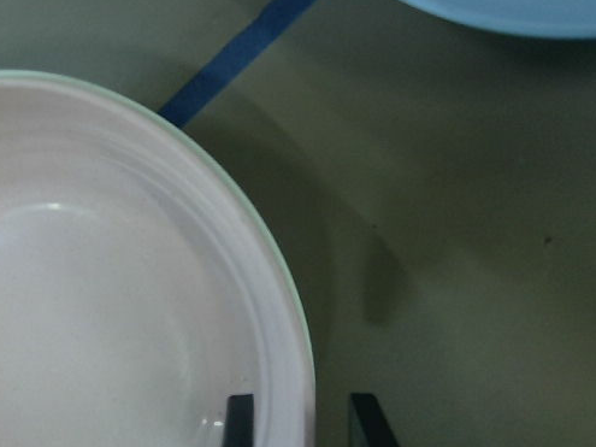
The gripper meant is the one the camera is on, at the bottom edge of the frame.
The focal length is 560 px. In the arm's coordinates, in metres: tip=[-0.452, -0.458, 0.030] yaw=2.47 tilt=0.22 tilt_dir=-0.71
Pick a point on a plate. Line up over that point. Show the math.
Plate: pixel (81, 286)
Going straight down, the gripper lands at: (306, 411)
Error right in the picture ≈ -0.085 m
Error up in the picture ≈ 0.033 m
Picture right, in the arm's axes = (cos(yaw), sin(yaw)) = (cos(2.47), sin(2.47)) = (-0.783, 0.622)
Picture up, in the arm's axes = (-sin(yaw), cos(yaw)) = (-0.622, -0.783)
Move = error right × picture right + error up × picture up = -0.085 × (-0.783, 0.622) + 0.033 × (-0.622, -0.783) = (0.046, -0.079) m
New position = tip + move = (-0.452, -0.458) + (0.046, -0.079) = (-0.406, -0.537) m
Length of the move = √(0.046² + (-0.079)²) = 0.091 m
Lined up before moving (within 0.02 m)? 0.091 ≥ 0.02, so no
